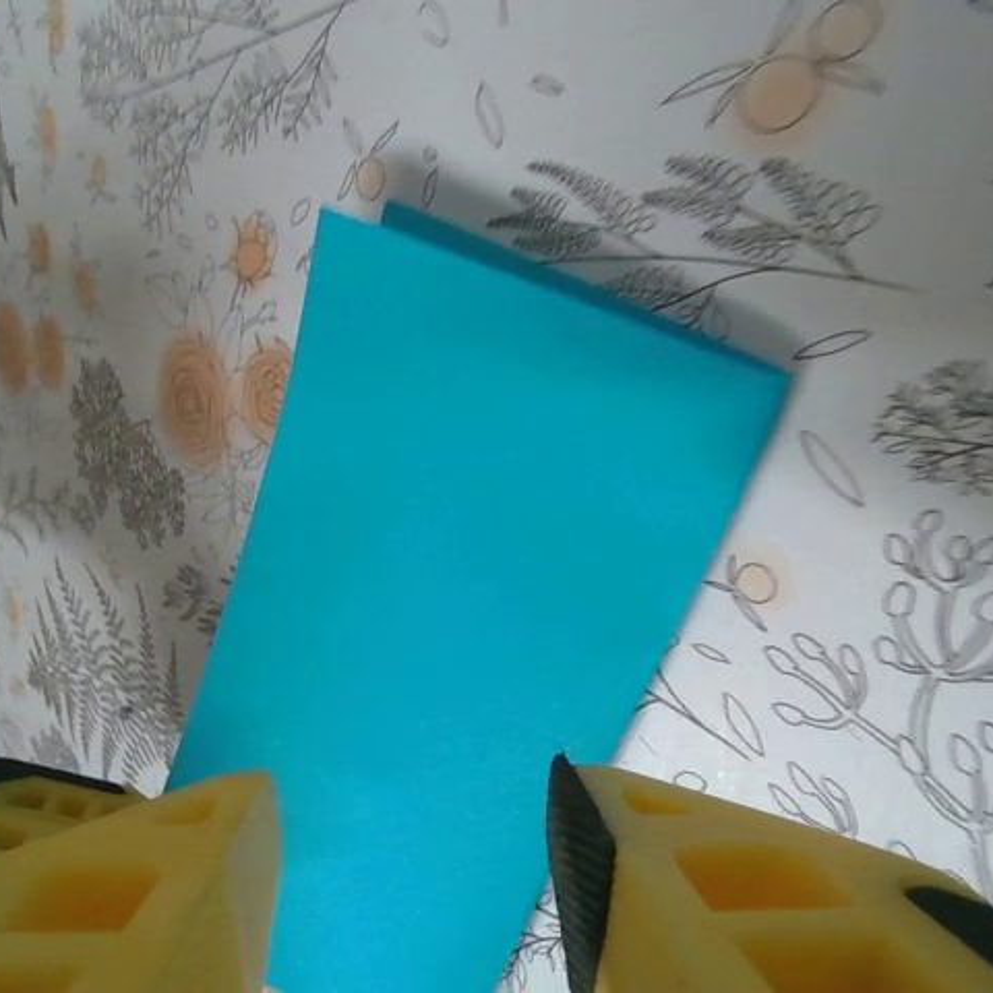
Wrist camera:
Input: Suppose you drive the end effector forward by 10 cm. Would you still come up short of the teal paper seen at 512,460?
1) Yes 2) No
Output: 2
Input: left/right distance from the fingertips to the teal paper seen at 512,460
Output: right 1.9 cm
